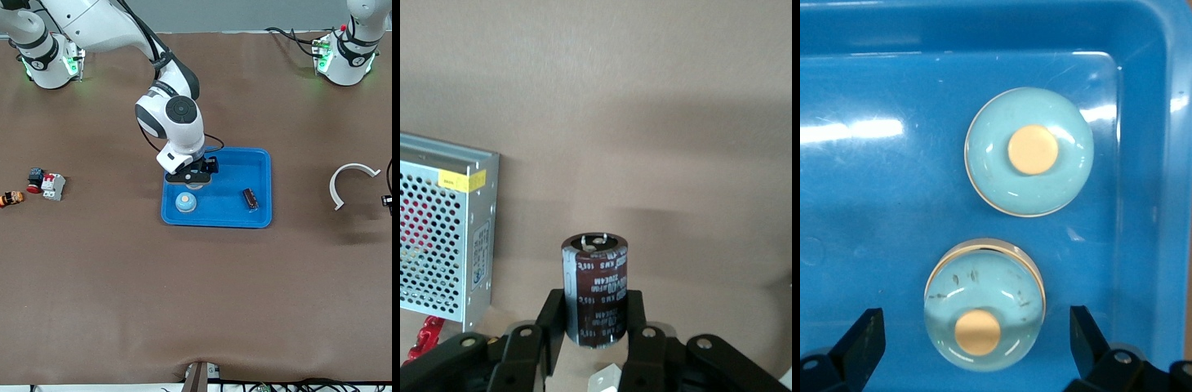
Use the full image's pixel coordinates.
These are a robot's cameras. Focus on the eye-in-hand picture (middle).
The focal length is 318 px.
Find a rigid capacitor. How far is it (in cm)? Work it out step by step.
Position in the image: (594, 270)
Opposite edges: (594, 232), (594, 348)
Apparent size = 348 - 232 = 116 px
True size ≈ 5.2 cm
Depth = focal length × true size / apparent size = 318 × 5.2 / 116 = 14.3 cm
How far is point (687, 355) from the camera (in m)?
0.11
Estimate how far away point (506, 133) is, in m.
0.21
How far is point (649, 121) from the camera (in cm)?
19.6
